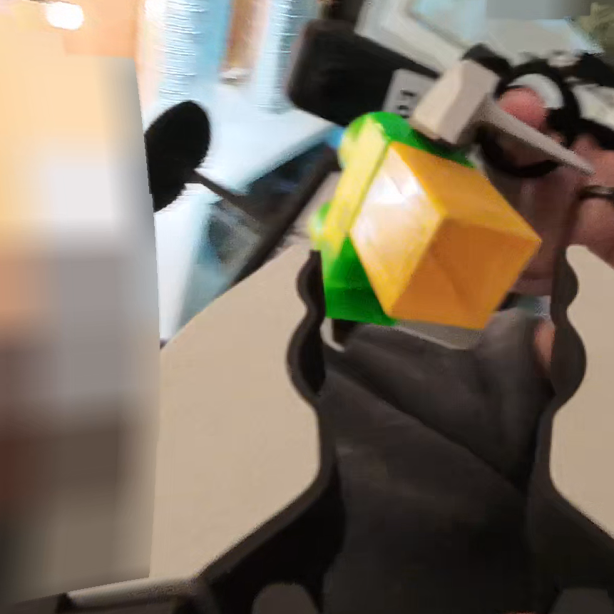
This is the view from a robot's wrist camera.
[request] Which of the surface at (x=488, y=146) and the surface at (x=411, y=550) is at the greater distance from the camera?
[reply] surface at (x=411, y=550)
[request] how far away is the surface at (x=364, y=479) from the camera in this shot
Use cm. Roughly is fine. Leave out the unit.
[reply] 40
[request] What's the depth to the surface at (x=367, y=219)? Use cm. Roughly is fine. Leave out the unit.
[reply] 16
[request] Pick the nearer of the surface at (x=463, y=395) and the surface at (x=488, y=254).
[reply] surface at (x=488, y=254)
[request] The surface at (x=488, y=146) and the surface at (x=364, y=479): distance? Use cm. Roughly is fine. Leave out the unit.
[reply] 26
